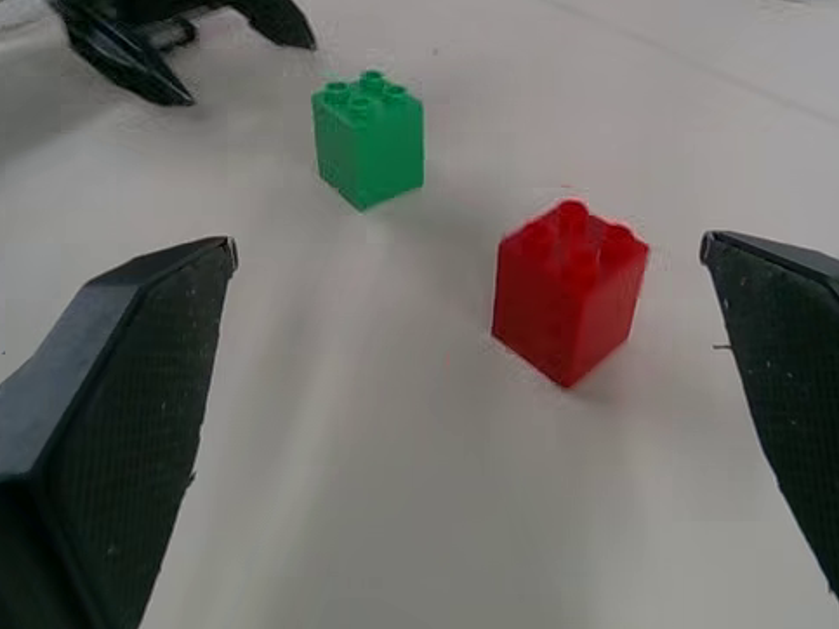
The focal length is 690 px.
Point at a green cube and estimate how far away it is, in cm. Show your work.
Position in the image: (367, 119)
Opposite edges: (365, 73), (374, 203)
Span in the image = sqrt((374 - 365)^2 + (203 - 73)^2) = 130 px
Physical span: about 4.9 cm
Depth = focal length * physical span / span in the image = 690 * 4.9 / 130 = 26.0 cm
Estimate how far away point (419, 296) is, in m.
0.227
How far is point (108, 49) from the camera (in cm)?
32.0
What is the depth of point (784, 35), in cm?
40.3
